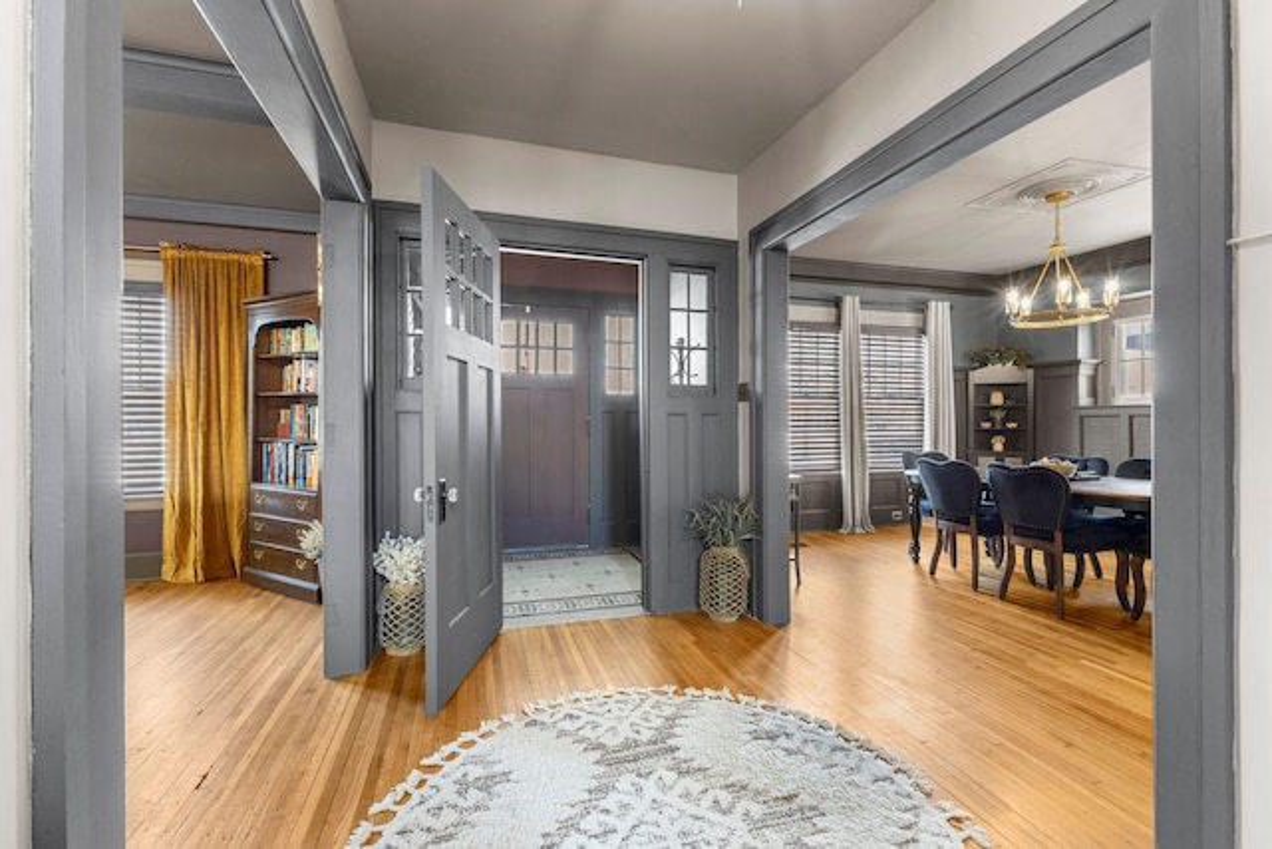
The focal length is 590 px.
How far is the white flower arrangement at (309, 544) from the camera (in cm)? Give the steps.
Edge pixels: (315, 518), (315, 564)
Real span ≈ 29.1 cm
Span in pixels = 564 - 518 = 46 px
Depth = focal length · real span / span in pixels = 590 · 29.1 / 46 = 373.2 cm
